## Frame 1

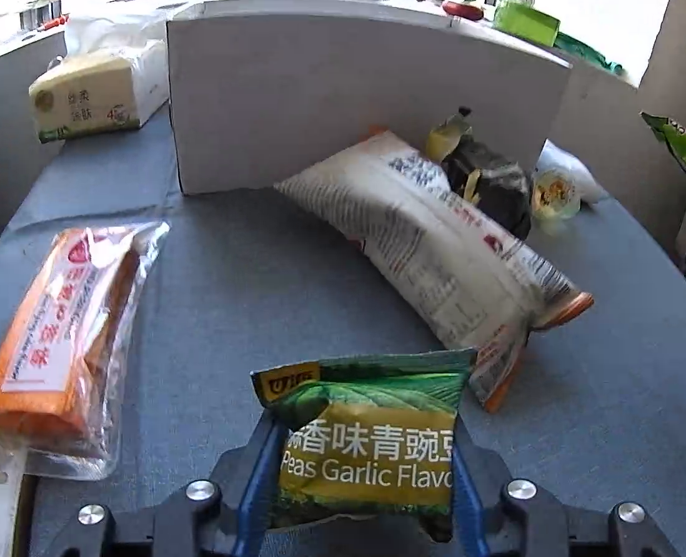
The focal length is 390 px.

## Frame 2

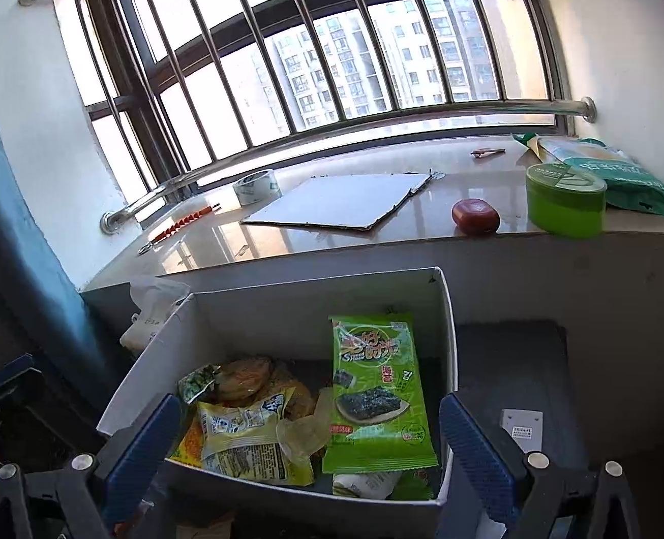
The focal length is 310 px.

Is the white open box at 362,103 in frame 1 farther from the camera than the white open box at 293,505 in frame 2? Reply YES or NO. YES
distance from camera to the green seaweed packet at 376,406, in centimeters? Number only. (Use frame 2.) 21.2
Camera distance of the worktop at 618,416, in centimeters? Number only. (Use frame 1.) 15.4
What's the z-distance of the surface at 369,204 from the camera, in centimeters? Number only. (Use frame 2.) 42.9
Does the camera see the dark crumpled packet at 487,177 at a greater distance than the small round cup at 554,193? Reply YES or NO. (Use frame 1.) NO
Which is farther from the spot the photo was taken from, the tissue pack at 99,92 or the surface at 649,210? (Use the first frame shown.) surface at 649,210
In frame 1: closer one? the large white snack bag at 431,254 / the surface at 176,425 surface at 176,425
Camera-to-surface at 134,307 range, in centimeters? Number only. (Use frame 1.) 16.5
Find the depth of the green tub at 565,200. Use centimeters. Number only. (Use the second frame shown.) 24.5
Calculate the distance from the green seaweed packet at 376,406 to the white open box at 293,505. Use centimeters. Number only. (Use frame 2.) 9.4
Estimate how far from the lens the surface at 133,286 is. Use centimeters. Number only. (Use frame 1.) 17.2
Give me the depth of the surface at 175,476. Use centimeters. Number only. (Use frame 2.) 18.5
